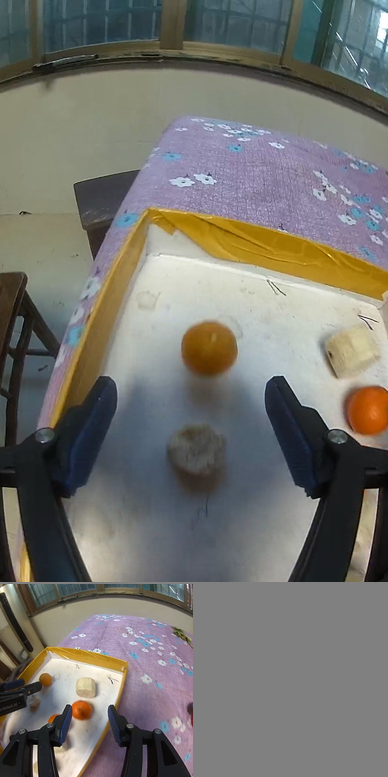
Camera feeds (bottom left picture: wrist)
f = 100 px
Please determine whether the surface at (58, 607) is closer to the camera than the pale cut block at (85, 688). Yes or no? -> no
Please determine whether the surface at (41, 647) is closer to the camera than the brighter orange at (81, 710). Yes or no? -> no
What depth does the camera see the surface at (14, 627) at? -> ~94.4 cm
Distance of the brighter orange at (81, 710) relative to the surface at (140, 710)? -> ~10.5 cm
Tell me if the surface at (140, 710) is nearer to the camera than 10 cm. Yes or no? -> no
